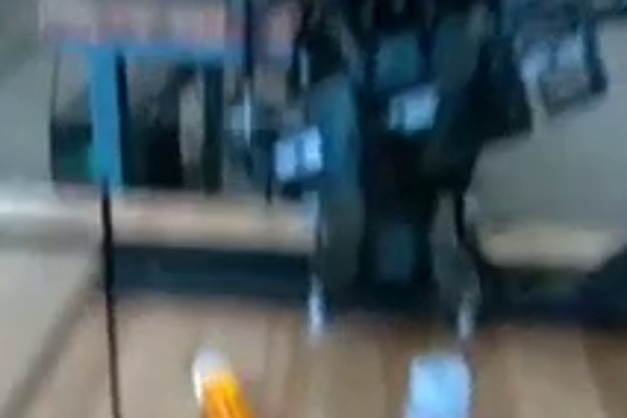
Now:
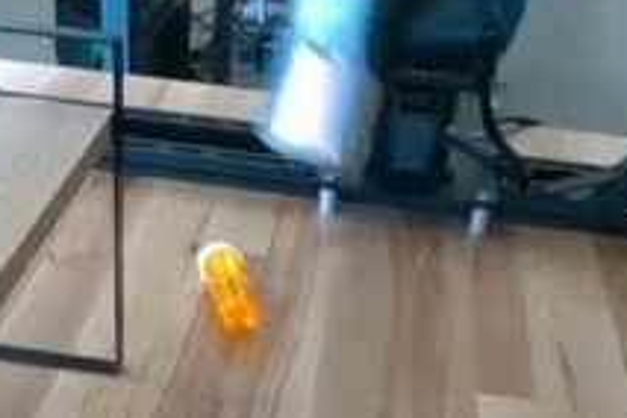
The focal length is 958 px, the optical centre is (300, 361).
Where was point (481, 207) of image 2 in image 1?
[467, 309]
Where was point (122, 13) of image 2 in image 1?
[113, 136]
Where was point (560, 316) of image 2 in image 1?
[551, 414]
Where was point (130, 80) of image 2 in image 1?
[124, 207]
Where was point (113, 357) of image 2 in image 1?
out of view
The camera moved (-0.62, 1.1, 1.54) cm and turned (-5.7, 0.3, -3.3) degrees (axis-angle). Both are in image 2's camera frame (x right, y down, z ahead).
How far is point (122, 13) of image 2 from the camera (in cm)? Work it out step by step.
Same point in image 1: (113, 136)
Lens distortion: small
Without the rotation = (113, 136) rotated by (5.7, -0.3, 3.3) degrees = (119, 21)
Parallax in y = 21 - 13 = 8 px, too small to triangulate
Depth ≈ 171.2 cm
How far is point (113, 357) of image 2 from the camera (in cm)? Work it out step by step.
Same point in image 1: out of view, so can't triangulate
Depth ≈ 52.5 cm
